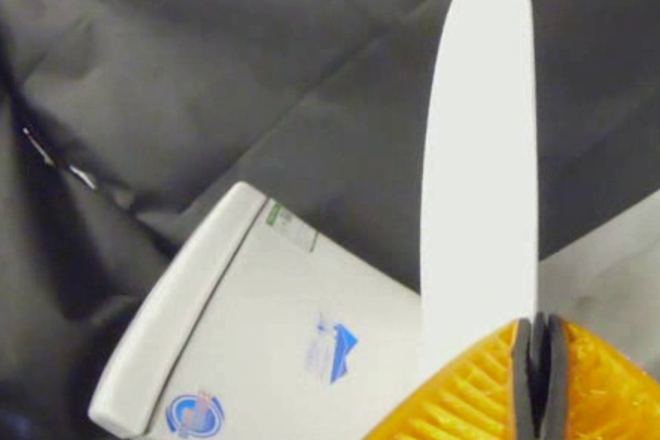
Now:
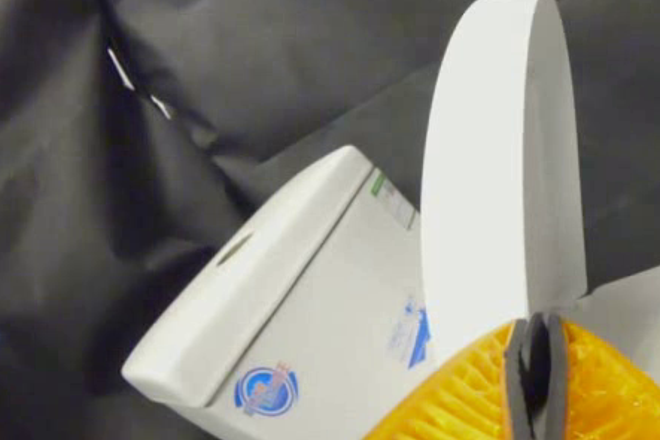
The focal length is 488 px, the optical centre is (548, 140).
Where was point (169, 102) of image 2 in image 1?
[88, 170]
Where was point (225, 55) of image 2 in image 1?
[130, 113]
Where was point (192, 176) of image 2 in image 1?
[122, 235]
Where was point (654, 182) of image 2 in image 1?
[567, 165]
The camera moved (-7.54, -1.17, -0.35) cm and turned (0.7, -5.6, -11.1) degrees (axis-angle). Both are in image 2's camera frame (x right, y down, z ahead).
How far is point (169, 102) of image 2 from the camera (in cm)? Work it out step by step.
Match in image 1: (88, 170)
Lens distortion: too large to triangulate
Depth ~ 55.2 cm
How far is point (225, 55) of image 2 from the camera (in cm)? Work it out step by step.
Match in image 1: (130, 113)
Lens distortion: too large to triangulate
Depth ~ 56.9 cm
